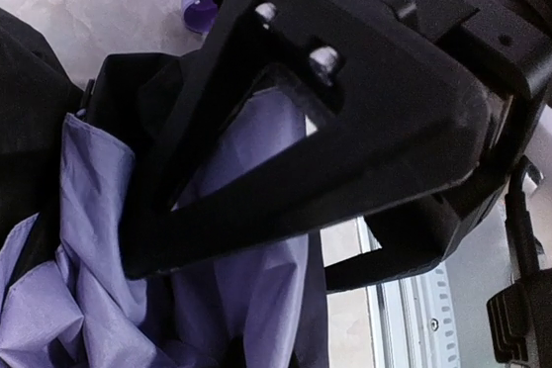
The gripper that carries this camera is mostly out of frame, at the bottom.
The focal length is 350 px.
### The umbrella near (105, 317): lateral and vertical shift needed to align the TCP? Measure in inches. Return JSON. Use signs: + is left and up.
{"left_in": 1.7, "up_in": 0.6}

